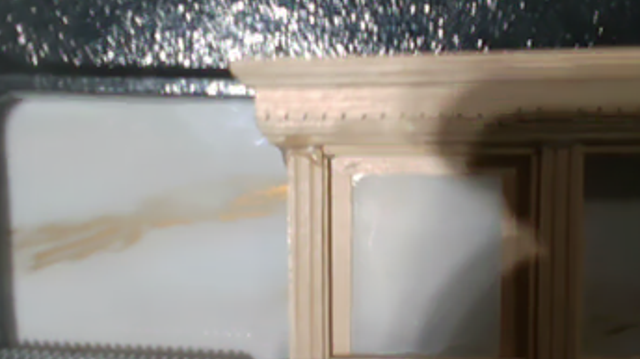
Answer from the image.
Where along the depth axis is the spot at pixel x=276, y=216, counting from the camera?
~24.1 centimetres
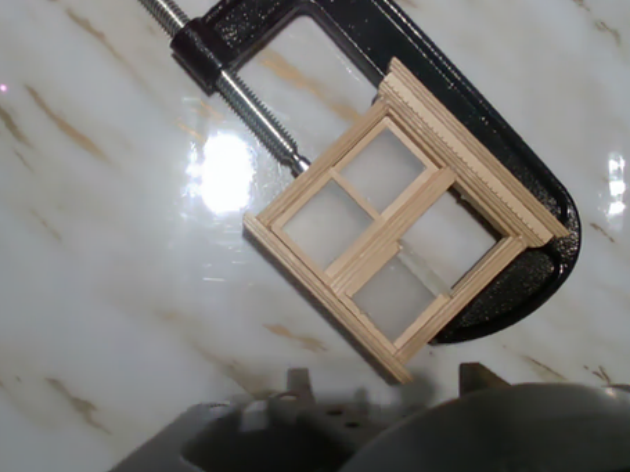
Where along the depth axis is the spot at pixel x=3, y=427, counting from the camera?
~39.9 centimetres
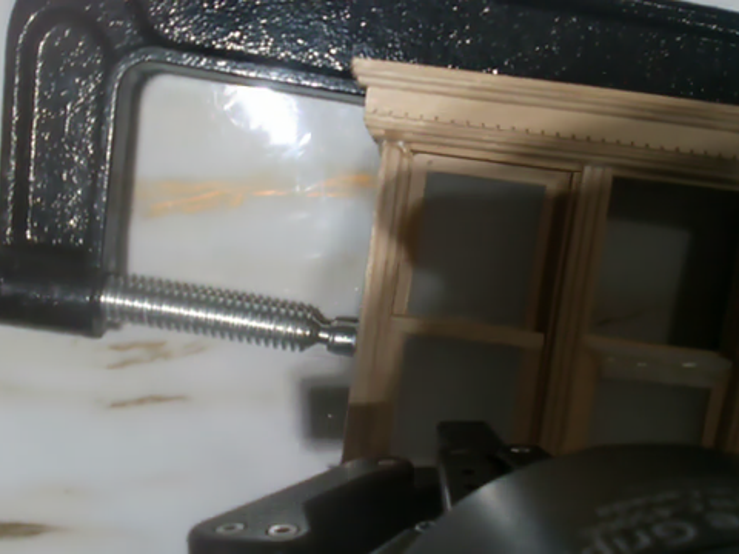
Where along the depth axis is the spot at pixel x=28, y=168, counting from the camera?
~22.6 centimetres
